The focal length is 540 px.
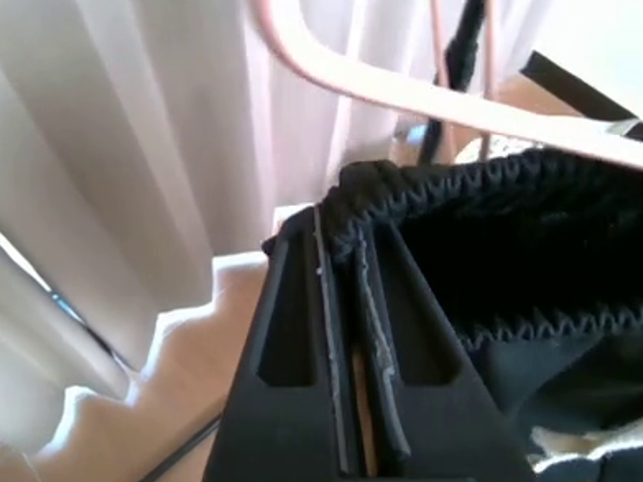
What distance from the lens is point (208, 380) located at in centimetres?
110.8

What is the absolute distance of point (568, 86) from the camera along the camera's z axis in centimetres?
156.6

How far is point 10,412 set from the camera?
0.852 metres

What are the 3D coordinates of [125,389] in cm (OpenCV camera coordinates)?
(-38.9, 29.3, 103.7)

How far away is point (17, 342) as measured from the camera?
2.435 feet

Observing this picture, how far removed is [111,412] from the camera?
105.4 cm

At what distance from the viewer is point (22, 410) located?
0.872 m

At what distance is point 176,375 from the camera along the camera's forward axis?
110.6cm

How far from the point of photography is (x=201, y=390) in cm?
109.7

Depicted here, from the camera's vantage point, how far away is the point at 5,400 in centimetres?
82.3

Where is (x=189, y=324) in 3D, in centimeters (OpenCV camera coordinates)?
(-29.0, 18.4, 115.9)

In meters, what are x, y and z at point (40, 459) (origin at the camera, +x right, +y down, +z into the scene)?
(-0.549, 0.427, 1.006)
